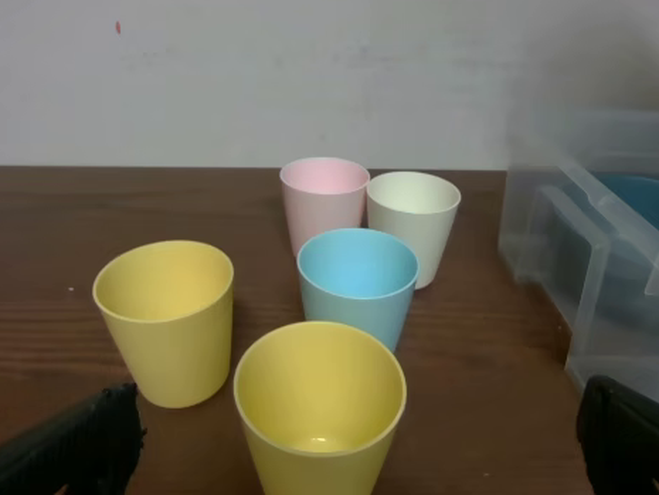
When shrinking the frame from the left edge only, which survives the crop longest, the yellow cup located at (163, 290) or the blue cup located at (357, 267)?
the blue cup
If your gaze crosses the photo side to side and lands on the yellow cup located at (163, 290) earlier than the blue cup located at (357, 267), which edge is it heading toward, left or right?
right
